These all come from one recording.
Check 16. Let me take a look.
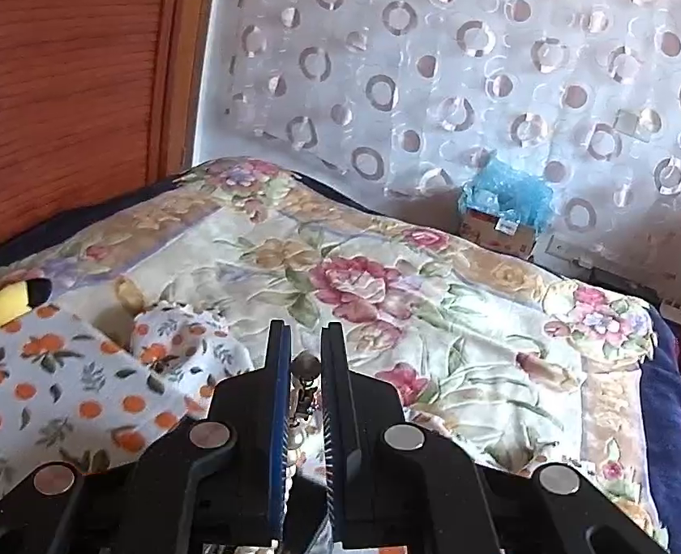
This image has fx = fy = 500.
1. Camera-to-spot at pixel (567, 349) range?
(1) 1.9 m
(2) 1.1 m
2
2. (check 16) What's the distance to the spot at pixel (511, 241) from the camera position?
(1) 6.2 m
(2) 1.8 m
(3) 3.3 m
2
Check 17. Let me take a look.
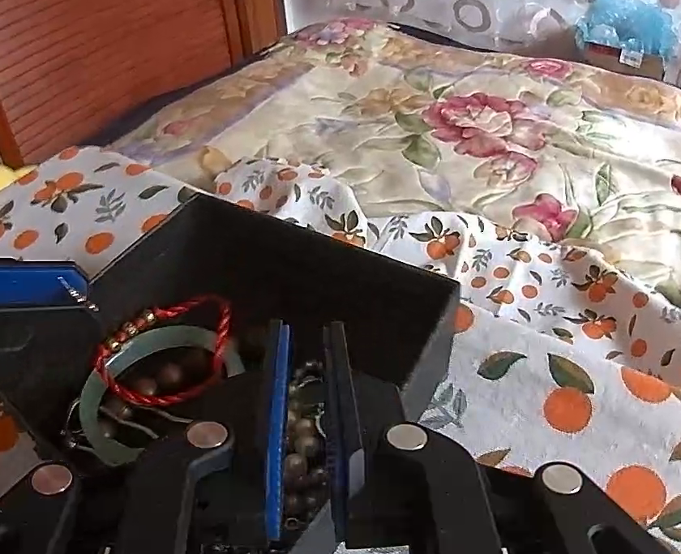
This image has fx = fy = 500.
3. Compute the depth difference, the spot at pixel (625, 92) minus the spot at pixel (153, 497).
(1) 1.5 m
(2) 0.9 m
2
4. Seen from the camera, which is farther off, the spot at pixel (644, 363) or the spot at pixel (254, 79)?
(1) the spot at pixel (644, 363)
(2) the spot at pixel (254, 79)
2
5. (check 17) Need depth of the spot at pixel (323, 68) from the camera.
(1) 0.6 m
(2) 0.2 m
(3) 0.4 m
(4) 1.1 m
4
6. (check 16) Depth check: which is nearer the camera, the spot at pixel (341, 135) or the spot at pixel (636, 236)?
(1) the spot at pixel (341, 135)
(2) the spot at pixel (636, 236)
2
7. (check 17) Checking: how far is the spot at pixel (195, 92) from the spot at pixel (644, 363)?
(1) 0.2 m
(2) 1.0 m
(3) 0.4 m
2
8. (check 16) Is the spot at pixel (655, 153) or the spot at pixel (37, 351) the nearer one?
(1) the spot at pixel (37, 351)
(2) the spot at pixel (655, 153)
1
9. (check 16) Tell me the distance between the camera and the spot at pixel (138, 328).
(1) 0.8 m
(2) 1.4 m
1
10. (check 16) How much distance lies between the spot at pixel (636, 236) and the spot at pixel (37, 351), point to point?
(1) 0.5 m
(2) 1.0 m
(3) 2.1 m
3
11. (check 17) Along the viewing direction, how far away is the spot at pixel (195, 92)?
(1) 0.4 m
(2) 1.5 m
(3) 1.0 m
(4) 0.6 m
3
